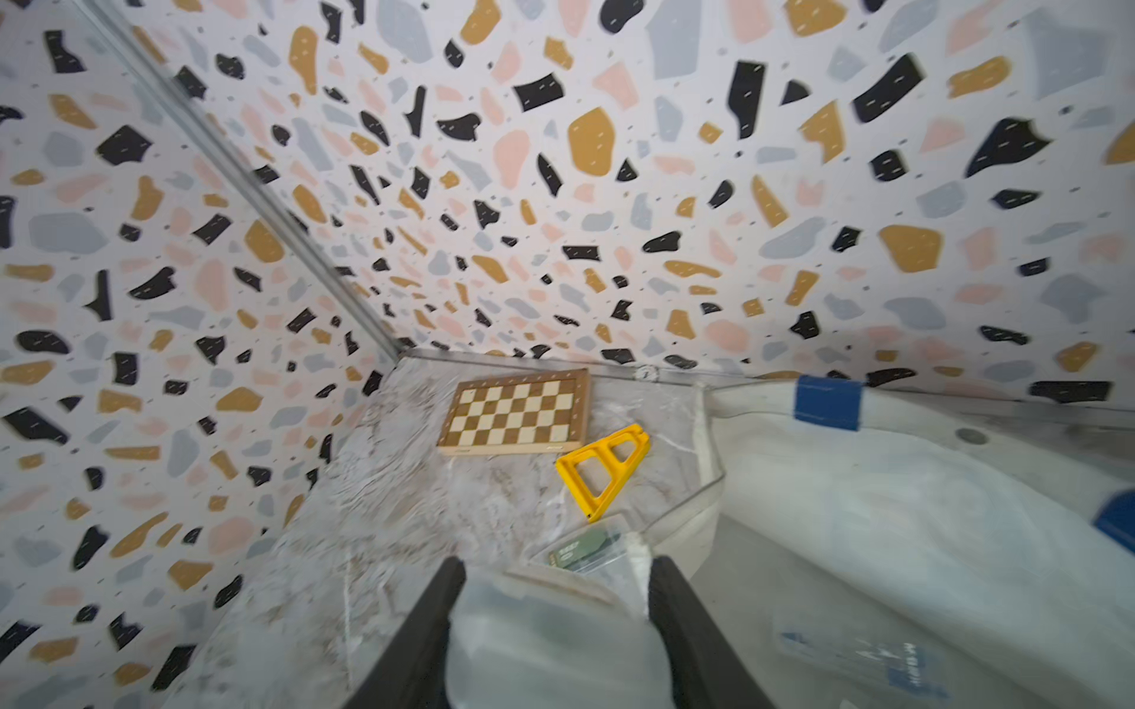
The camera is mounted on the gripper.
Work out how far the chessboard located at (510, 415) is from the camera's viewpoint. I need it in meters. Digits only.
0.612
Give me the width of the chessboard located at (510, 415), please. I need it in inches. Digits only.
5.0
